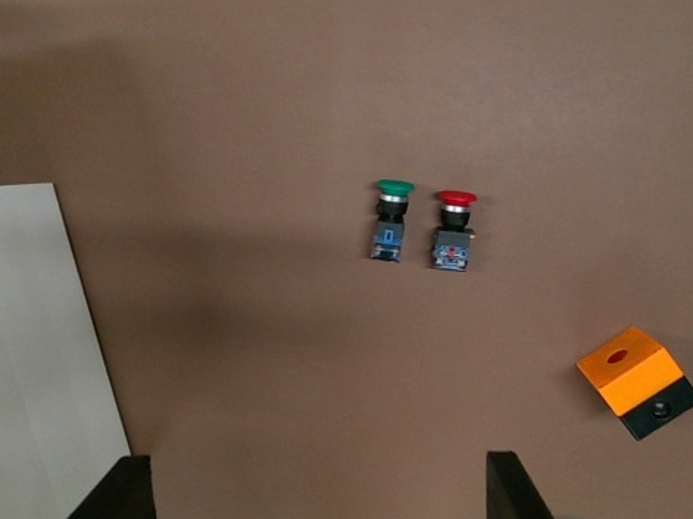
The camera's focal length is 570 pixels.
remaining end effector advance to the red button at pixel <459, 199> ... 40.7 cm
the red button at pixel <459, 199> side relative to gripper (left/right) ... Right
